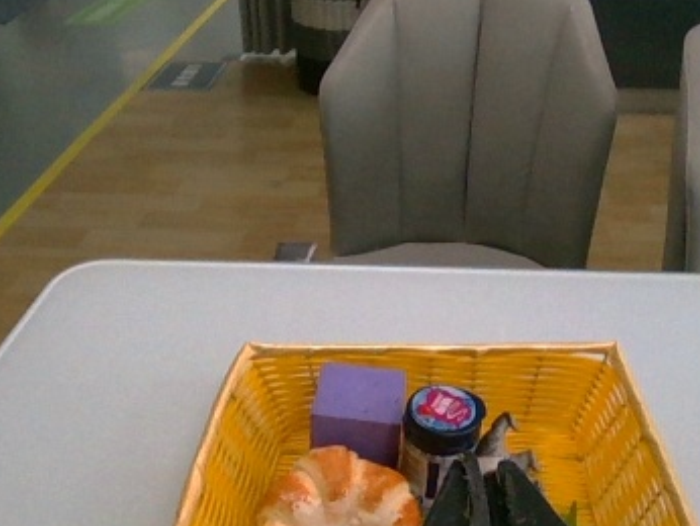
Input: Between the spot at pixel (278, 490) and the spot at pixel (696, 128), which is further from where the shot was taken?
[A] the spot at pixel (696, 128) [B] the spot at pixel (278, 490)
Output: [A] the spot at pixel (696, 128)
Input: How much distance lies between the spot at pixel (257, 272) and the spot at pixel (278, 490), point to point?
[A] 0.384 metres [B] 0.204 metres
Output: [A] 0.384 metres
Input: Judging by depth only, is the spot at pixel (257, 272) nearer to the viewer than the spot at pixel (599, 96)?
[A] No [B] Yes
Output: [B] Yes
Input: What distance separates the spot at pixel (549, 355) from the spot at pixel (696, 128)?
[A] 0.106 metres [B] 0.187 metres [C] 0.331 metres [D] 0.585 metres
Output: [D] 0.585 metres
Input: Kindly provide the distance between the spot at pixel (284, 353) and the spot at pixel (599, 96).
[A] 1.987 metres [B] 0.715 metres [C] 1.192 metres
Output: [B] 0.715 metres
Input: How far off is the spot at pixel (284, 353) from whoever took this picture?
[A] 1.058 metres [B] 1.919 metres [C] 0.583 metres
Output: [C] 0.583 metres
